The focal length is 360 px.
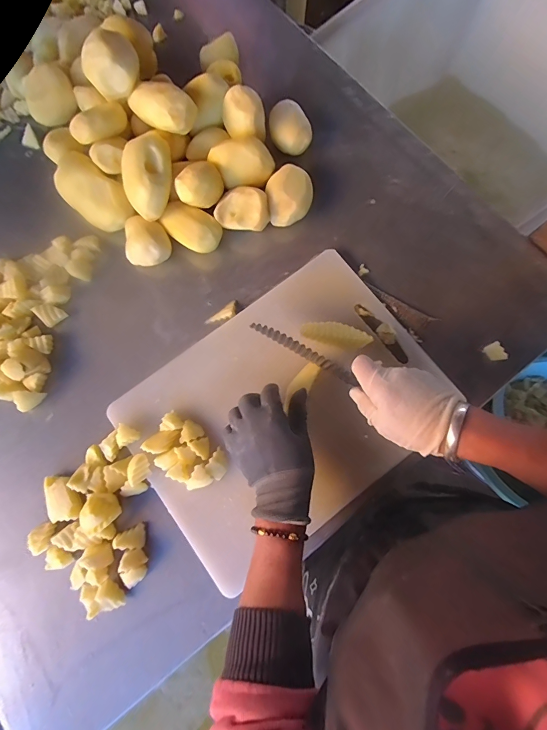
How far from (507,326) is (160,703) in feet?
3.79

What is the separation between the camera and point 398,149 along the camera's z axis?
1.890ft

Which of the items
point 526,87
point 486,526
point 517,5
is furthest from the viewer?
point 526,87

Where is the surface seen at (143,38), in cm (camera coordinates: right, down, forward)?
(-19.9, -49.8, 54.6)

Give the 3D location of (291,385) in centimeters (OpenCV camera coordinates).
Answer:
(2.2, 2.5, 44.9)

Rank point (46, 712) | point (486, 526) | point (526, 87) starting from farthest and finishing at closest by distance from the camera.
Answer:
point (526, 87), point (46, 712), point (486, 526)

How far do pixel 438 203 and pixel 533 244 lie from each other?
15.0 cm

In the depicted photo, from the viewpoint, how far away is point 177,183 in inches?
18.90

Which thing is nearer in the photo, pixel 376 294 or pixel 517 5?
pixel 376 294

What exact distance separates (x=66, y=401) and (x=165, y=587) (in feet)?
0.89

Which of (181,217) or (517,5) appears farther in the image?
(517,5)

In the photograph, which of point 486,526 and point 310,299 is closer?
point 486,526

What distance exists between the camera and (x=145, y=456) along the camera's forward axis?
434mm

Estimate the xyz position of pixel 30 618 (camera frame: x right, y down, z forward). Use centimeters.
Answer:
(-28.5, 29.7, 41.9)

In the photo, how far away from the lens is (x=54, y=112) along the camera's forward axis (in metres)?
0.57

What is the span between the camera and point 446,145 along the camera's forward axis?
3.796ft

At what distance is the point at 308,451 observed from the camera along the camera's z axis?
0.38 metres

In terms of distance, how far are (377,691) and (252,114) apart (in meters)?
0.60

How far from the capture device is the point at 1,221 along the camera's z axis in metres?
0.56

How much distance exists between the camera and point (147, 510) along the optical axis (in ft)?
1.46

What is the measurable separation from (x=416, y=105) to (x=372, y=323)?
3.576ft

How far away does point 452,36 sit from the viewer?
43.38 inches

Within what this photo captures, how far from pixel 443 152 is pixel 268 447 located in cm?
123.2
